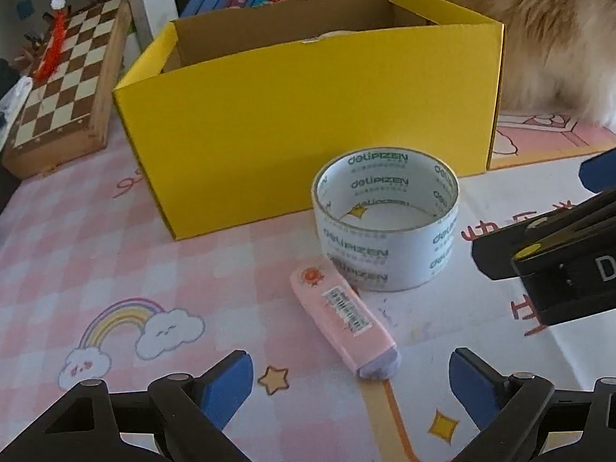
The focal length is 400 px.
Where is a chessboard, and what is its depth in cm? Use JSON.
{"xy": [68, 72], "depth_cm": 37.2}
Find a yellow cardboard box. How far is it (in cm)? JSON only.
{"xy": [298, 120], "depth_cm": 22.2}
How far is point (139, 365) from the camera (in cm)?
19.6
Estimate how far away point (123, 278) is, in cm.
24.2
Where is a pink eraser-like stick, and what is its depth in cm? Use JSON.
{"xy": [344, 321], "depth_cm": 18.9}
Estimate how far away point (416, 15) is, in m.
0.312
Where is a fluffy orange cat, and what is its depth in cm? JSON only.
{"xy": [566, 24], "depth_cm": 28.4}
